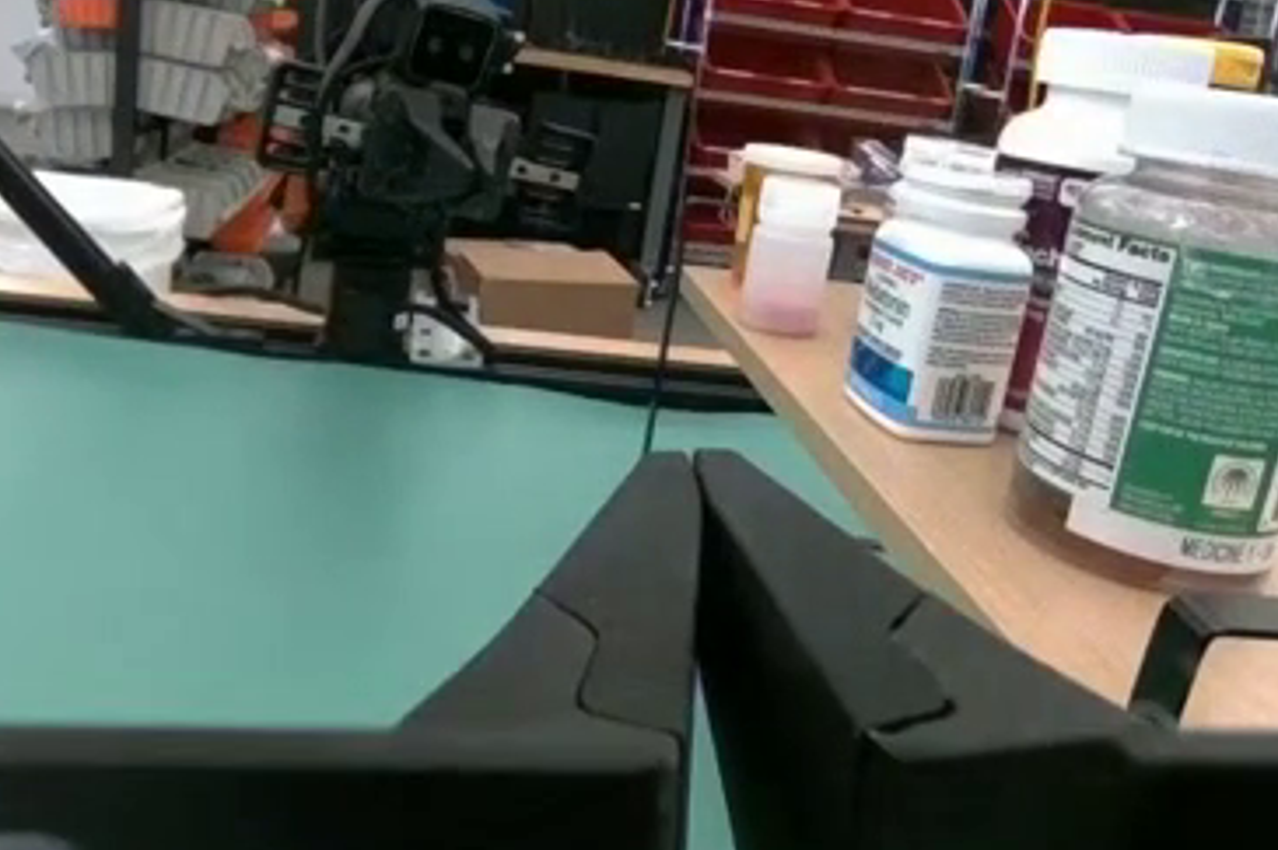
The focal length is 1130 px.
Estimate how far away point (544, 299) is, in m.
3.251
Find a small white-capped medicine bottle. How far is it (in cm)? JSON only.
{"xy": [947, 271], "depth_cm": 33.5}
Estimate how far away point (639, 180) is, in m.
4.053
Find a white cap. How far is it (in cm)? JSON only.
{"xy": [1276, 138], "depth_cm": 25.3}
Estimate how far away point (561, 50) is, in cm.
420.2
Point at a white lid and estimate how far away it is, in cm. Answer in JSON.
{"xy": [800, 204], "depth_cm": 44.9}
